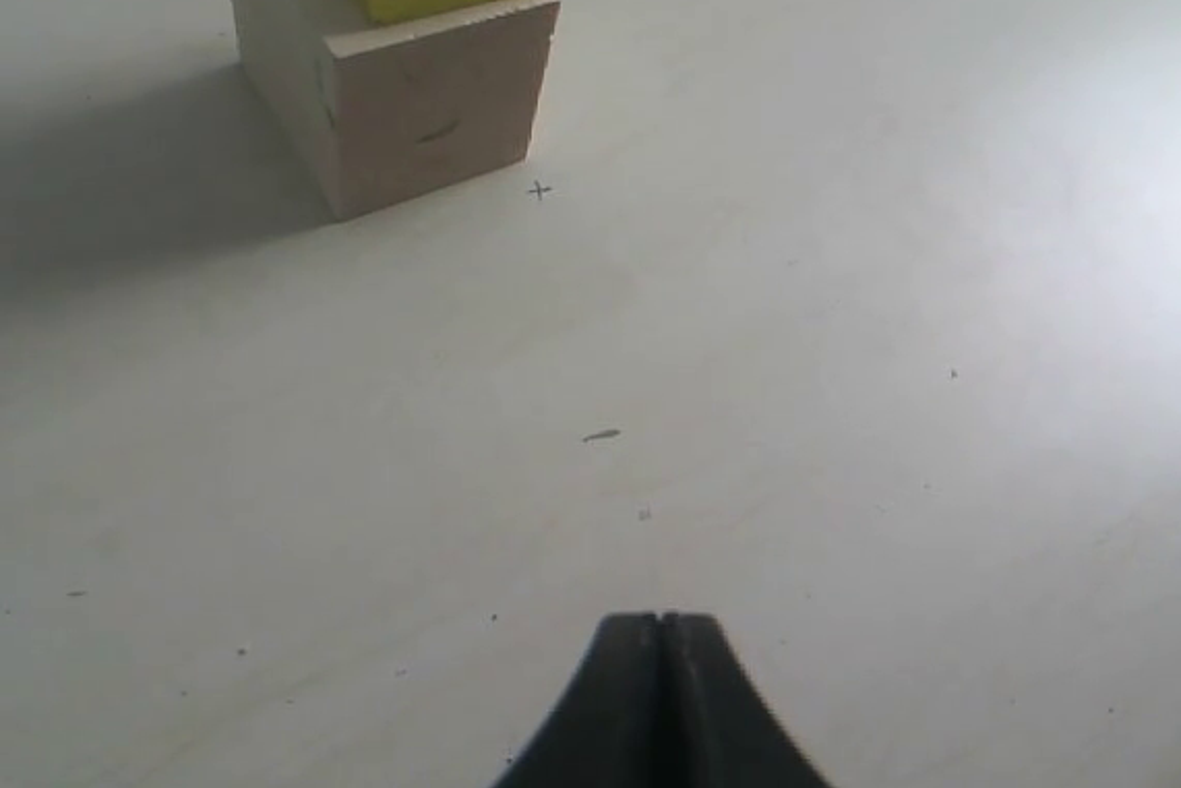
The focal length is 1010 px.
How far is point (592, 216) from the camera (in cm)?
39.5
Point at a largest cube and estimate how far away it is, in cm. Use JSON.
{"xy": [398, 112], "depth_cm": 33.0}
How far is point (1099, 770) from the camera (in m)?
0.344
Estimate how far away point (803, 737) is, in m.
0.323
